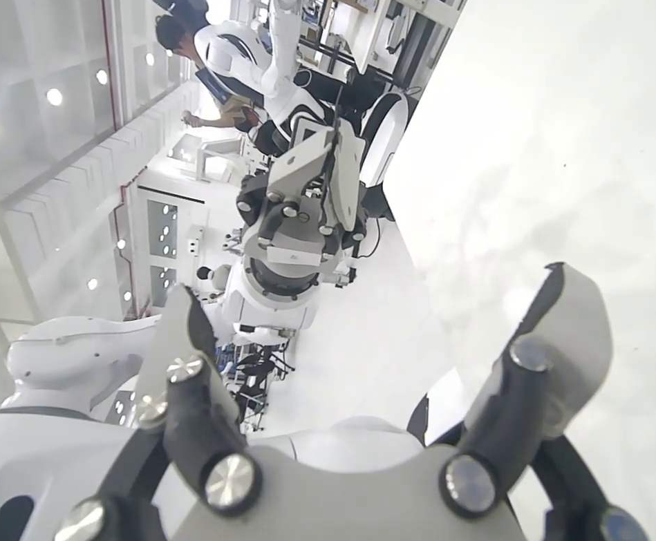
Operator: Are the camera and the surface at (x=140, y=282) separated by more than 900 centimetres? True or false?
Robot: False.
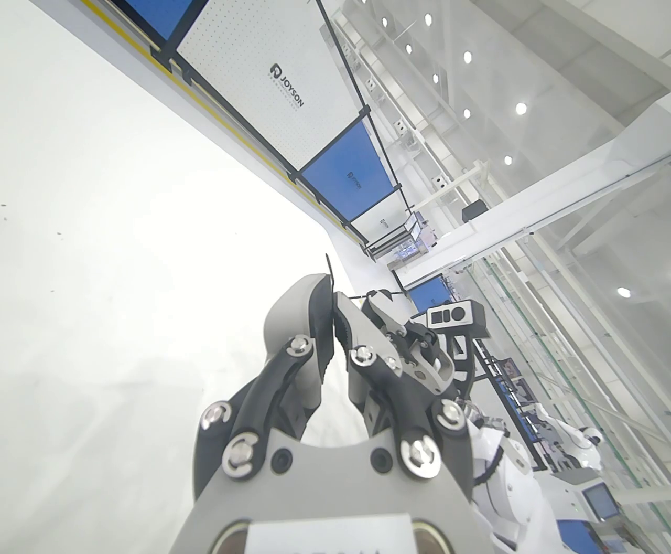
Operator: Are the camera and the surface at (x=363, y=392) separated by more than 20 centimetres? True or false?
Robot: False.
